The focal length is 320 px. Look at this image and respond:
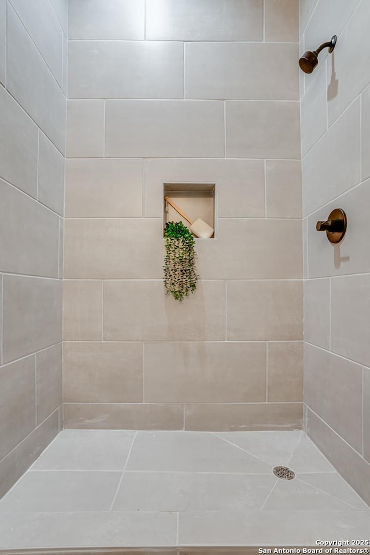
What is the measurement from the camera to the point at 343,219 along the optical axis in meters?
1.12

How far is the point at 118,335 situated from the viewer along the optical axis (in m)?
1.50

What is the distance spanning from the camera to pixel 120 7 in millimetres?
1520

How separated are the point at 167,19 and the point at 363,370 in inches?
68.8

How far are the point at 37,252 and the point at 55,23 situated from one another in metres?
1.04

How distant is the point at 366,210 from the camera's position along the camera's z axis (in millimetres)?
1004

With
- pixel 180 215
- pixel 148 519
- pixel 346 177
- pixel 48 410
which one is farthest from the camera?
pixel 180 215

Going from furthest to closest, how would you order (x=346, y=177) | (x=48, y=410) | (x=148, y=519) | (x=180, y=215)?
(x=180, y=215) > (x=48, y=410) > (x=346, y=177) > (x=148, y=519)

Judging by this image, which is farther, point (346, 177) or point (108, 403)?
point (108, 403)

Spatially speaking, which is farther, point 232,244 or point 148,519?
point 232,244

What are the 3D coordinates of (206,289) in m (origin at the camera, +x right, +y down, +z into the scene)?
(0.10, 0.06, 1.50)

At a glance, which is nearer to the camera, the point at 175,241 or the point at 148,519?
the point at 148,519

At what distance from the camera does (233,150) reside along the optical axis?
1.52 meters

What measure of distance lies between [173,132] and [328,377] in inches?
50.5

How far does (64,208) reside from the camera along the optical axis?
1515 mm

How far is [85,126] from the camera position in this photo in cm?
153

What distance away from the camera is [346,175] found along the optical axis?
44.5 inches

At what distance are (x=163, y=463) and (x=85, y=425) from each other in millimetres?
470

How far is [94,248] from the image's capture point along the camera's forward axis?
1.51m

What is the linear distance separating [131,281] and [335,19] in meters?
1.33

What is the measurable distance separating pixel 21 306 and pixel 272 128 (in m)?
1.36

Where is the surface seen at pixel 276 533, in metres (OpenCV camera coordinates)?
(0.25, 0.69, 0.85)

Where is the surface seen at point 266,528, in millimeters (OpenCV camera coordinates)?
(224, 689, 871)
